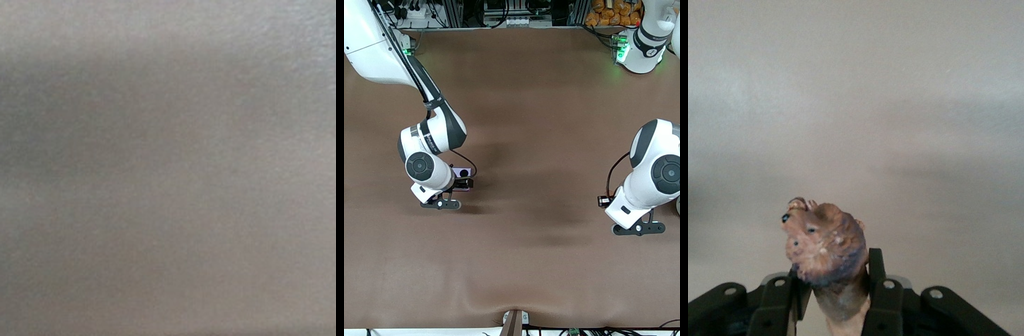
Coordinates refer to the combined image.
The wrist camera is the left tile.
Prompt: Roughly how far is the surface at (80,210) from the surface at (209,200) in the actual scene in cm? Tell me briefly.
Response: roughly 3.5 cm

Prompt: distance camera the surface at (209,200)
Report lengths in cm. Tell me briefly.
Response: Around 14.7 cm.

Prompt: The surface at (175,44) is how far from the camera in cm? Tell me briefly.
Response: About 14.0 cm from the camera.

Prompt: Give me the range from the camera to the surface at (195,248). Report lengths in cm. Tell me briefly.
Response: Somewhere near 14.9 cm.

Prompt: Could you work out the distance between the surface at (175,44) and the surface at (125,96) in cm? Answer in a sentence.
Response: I get 1.8 cm.

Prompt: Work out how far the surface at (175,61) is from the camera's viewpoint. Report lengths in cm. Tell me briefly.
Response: Approximately 14.1 cm.

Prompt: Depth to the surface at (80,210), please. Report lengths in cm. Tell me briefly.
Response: Around 15.0 cm.

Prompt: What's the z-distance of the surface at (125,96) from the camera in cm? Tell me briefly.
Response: About 14.3 cm from the camera.

